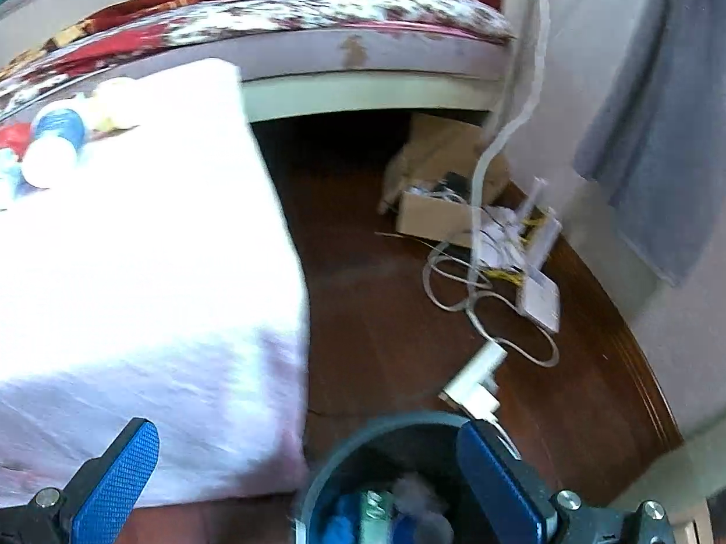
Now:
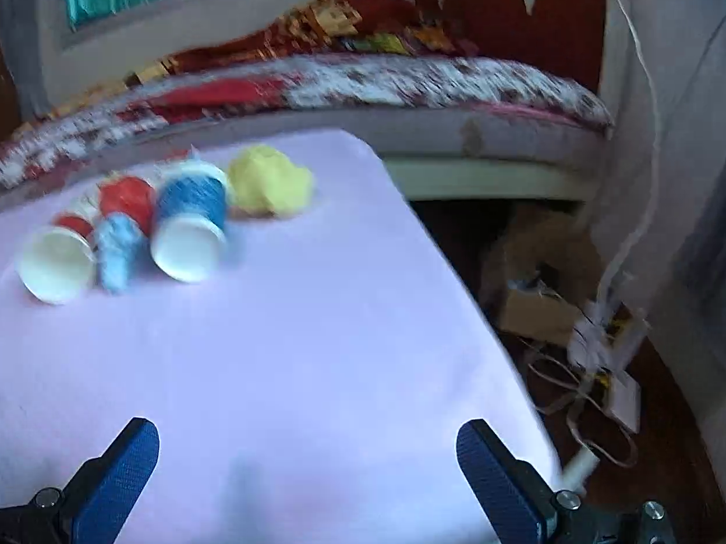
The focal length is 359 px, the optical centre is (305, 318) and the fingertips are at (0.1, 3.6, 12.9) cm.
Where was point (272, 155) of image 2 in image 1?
[120, 83]
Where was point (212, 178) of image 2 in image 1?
[68, 108]
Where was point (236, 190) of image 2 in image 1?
[93, 116]
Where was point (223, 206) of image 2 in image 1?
[81, 130]
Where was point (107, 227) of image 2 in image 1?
out of view
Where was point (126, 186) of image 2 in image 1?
[14, 129]
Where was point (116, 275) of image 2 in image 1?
[4, 196]
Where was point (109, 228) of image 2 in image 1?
out of view
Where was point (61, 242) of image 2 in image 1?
out of view
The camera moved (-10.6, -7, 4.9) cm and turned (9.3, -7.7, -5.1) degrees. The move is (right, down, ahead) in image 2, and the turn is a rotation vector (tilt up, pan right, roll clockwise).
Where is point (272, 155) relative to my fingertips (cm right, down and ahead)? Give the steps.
Match in image 1: (120, 83)
Lens distortion: too large to triangulate
Depth ~ 30.0 cm
Right of the camera ~ -3.0 cm
Down from the camera ~ -14.7 cm
Offset = (right, down, depth) - fingertips = (-3.0, -14.7, 30.0) - (0.1, 3.6, 12.9) = (-3.1, -18.3, 17.1) cm
Would the fingertips close on that exact spot? no
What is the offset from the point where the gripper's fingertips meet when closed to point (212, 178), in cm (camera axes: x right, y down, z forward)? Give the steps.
Match in image 1: (68, 108)
Lens distortion: too large to triangulate
Depth ~ 27.2 cm
Right of the camera ~ -7.7 cm
Down from the camera ~ -11.5 cm
Offset = (right, down, depth) - fingertips = (-7.7, -11.5, 27.2) - (0.1, 3.6, 12.9) = (-7.8, -15.1, 14.3) cm
Would the fingertips close on that exact spot? no
